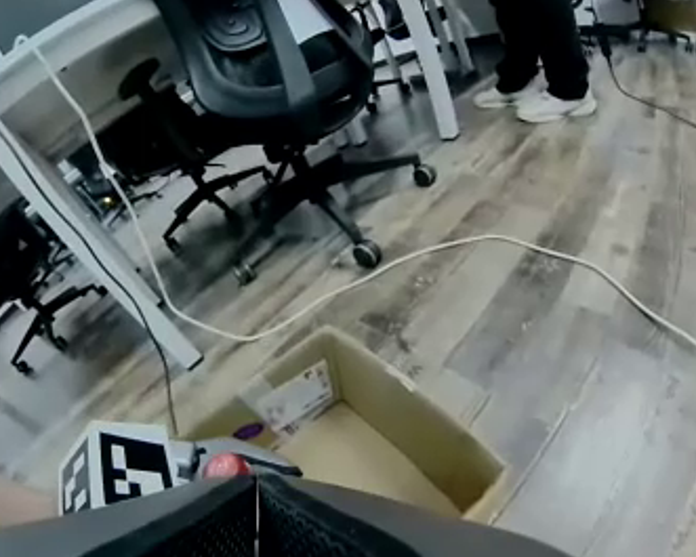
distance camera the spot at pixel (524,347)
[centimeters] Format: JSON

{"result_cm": 48.9}

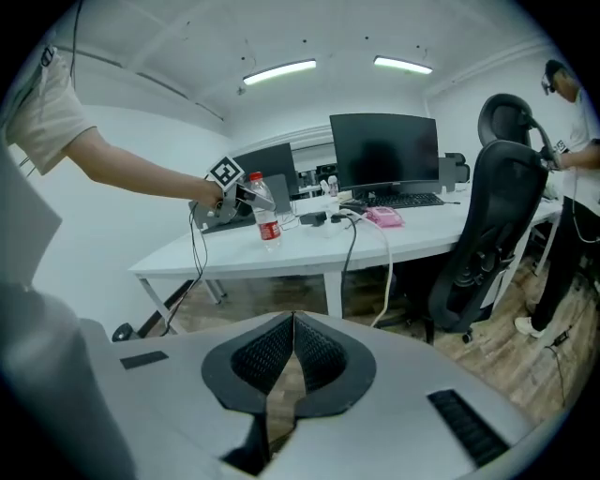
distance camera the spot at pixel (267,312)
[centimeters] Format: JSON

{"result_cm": 113.2}

